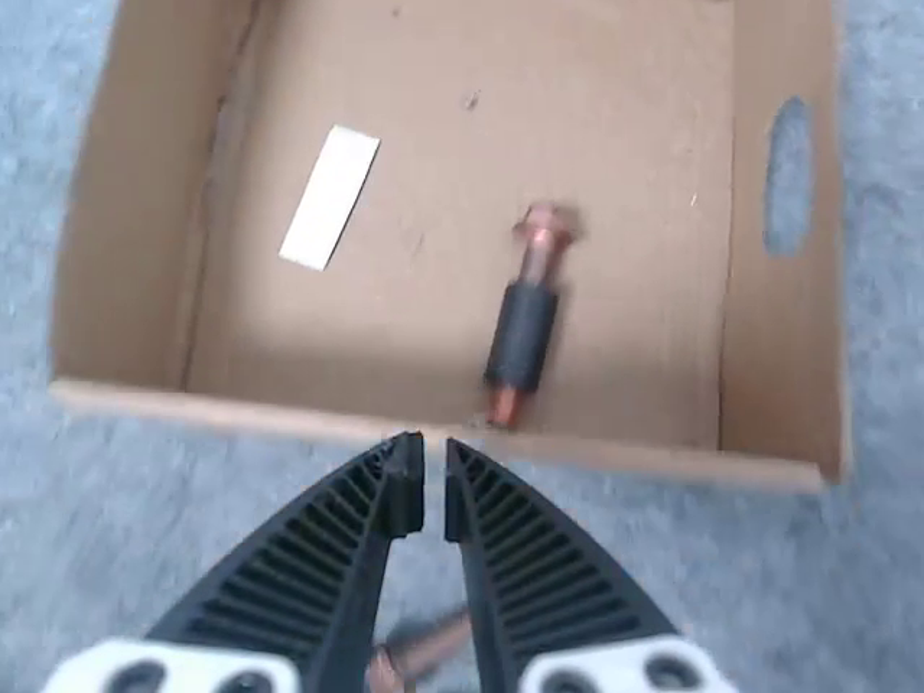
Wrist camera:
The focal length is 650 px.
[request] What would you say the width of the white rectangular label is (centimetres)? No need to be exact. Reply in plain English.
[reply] Side to side, the width of the white rectangular label is about 2 cm.
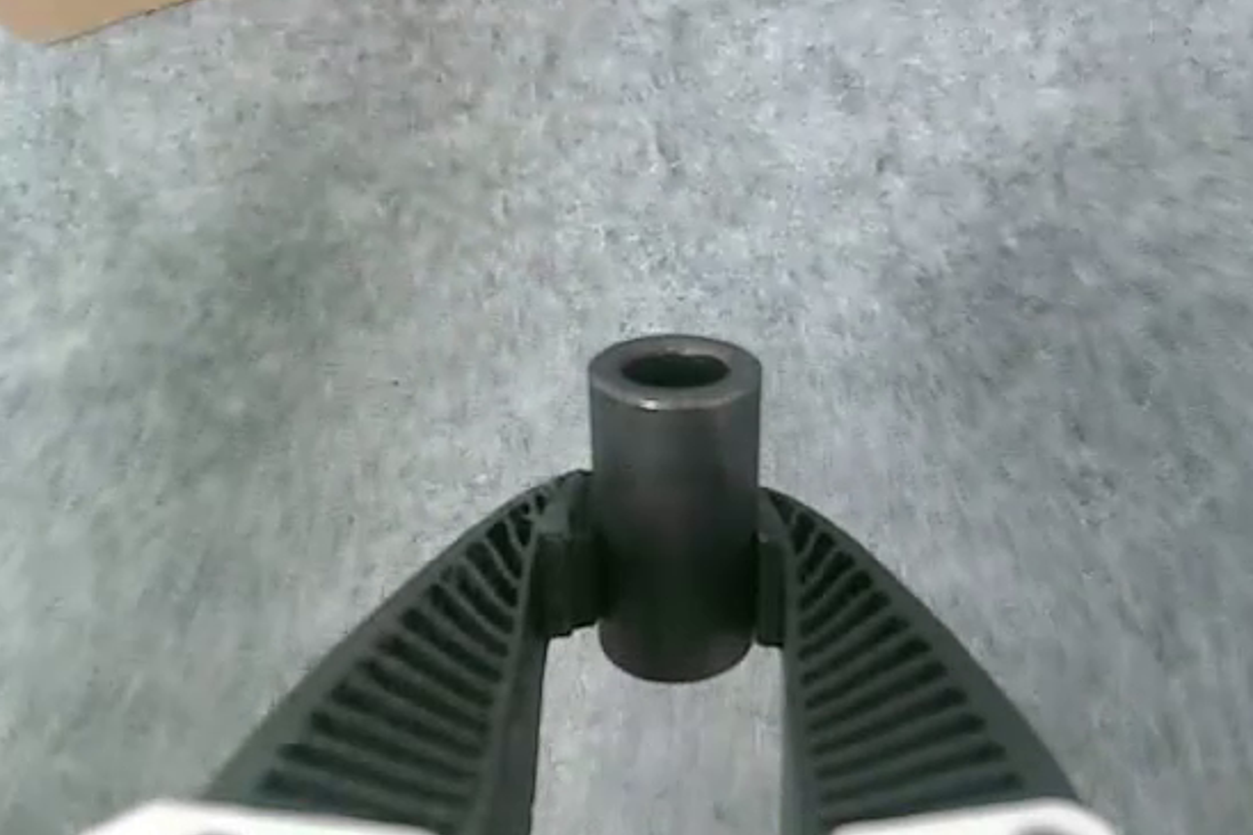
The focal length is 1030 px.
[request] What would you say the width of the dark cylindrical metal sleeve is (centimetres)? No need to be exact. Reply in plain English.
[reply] Side to side, the width of the dark cylindrical metal sleeve is about 2 cm.
